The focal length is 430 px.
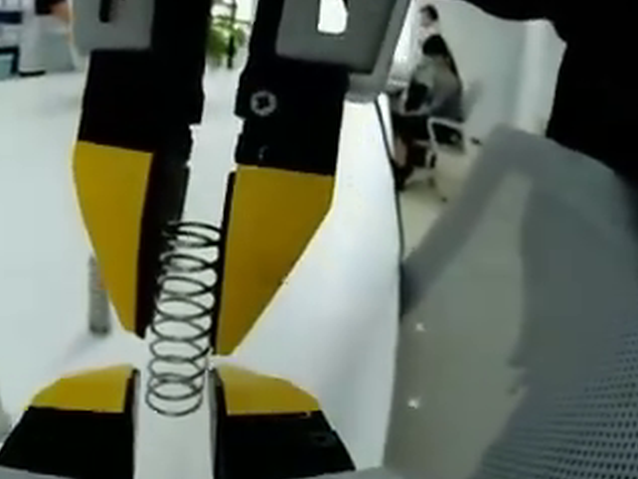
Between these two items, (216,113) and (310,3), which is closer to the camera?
(310,3)

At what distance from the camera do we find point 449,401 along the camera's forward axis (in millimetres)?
260

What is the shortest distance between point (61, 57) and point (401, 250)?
150.6 cm

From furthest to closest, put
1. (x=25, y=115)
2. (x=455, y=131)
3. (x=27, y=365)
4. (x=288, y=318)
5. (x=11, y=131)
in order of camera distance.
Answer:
(x=455, y=131) → (x=25, y=115) → (x=11, y=131) → (x=288, y=318) → (x=27, y=365)

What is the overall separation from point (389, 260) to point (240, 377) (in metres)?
0.339

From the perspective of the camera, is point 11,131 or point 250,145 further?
point 11,131

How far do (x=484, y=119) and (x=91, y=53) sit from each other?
4495 mm

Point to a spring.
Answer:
(184, 316)

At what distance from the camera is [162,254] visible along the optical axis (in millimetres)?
100

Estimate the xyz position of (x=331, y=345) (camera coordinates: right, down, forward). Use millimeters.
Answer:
(11, 74, 296)

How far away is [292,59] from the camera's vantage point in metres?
0.086

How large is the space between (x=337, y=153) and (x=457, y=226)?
325 mm

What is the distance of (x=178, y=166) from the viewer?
10.3 cm

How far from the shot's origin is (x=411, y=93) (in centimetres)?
339.0

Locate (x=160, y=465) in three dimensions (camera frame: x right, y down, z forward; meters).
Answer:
(-0.067, 0.114, 0.178)

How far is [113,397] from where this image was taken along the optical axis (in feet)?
0.278

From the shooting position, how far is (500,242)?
1.070 ft

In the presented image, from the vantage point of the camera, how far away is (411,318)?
36.9 cm
